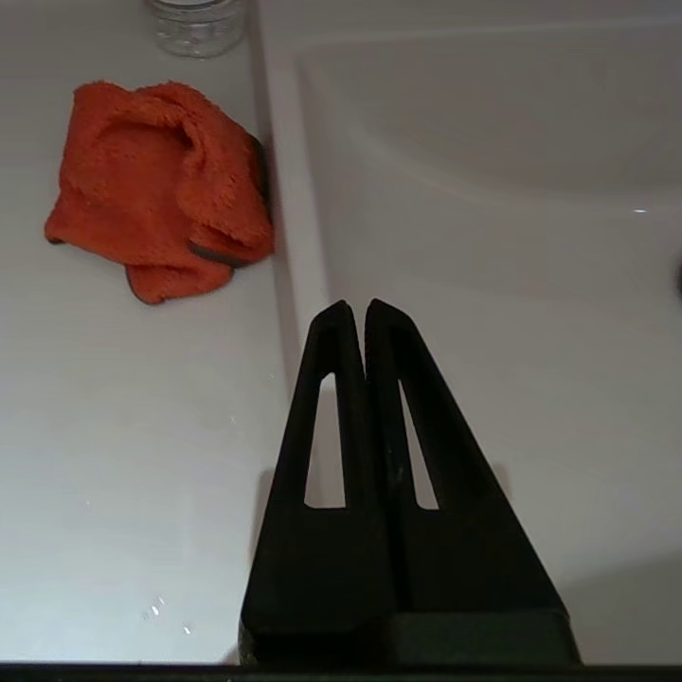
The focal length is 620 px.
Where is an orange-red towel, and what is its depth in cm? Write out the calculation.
Location: (162, 188)
Edges: (145, 303), (192, 87)
Size in the image = sqrt((192 - 145)^2 + (303 - 87)^2) = 221 px
Real size ≈ 11.2 cm
Depth = focal length * real size / size in the image = 620 * 11.2 / 221 = 31.4 cm
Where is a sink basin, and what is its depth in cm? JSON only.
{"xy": [550, 379], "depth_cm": 37.9}
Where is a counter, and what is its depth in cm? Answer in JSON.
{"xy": [29, 427], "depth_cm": 30.5}
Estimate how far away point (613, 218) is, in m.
0.429
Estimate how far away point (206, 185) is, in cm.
30.4
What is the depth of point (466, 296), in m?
0.394
